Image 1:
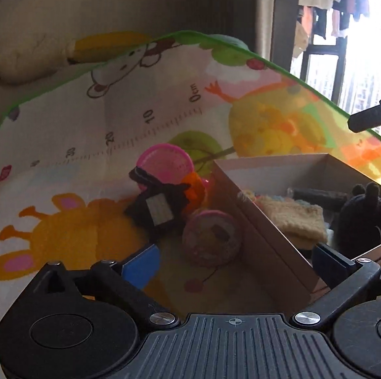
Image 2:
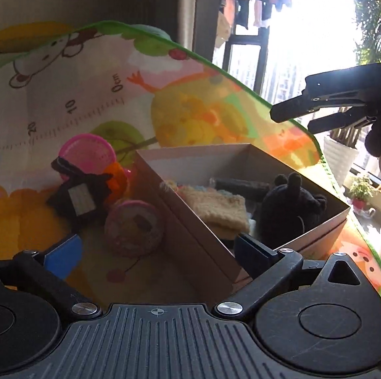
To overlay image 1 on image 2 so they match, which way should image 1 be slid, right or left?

left

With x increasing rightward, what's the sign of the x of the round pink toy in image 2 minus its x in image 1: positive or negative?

negative

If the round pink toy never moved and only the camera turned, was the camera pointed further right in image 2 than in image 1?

yes

